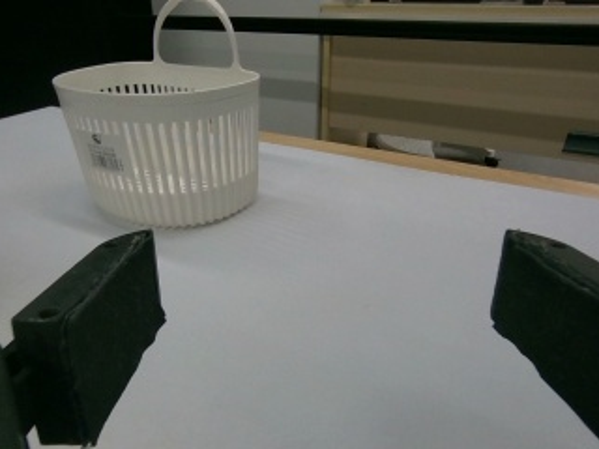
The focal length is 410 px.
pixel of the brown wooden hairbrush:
not in this picture
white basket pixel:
(160, 141)
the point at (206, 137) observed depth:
10.8 inches
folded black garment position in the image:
no folded black garment in this image
